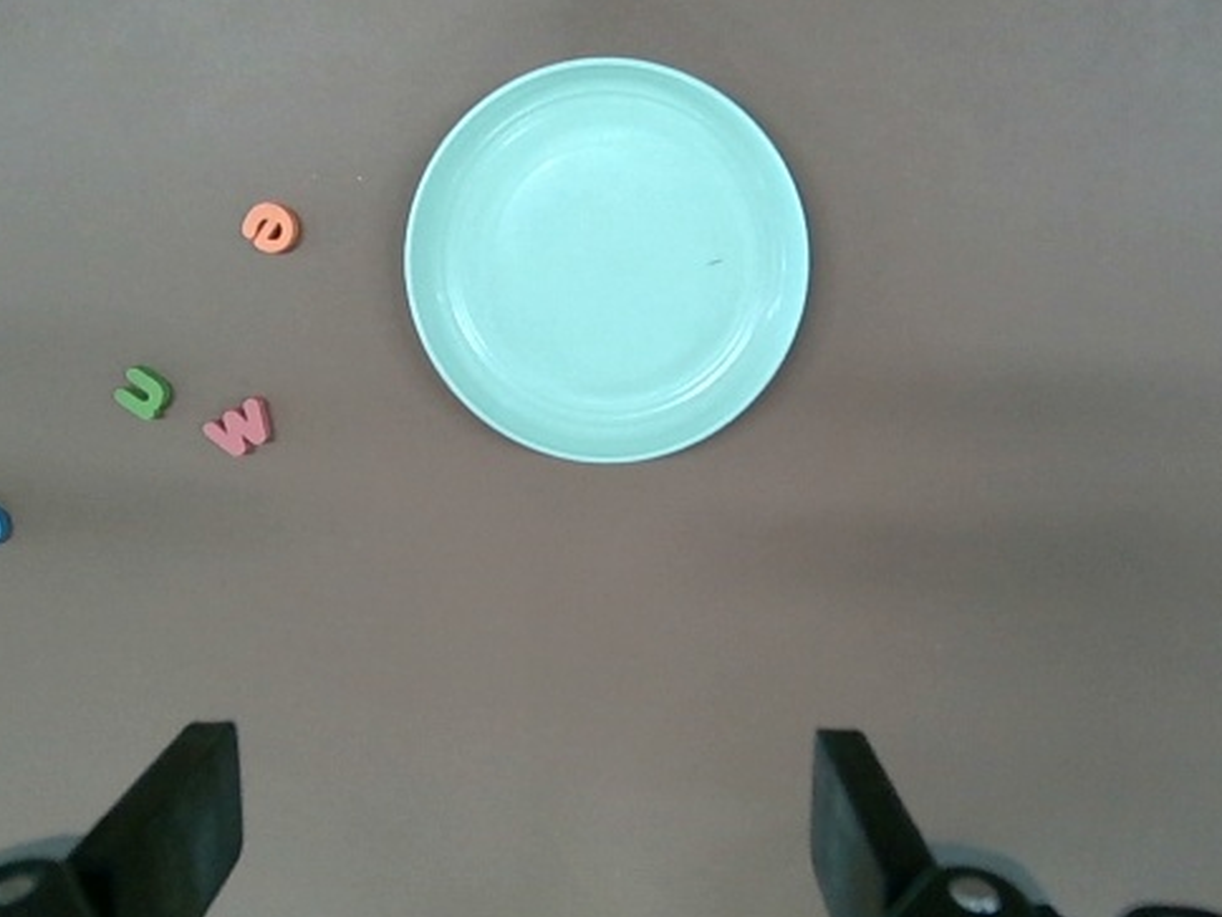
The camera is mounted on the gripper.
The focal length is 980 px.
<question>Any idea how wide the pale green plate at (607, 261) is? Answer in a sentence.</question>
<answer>The real width of the pale green plate at (607, 261) is roughly 19.9 cm.</answer>
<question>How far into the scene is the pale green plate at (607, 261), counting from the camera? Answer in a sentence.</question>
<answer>The distance from the camera to the pale green plate at (607, 261) is 50.0 cm.</answer>
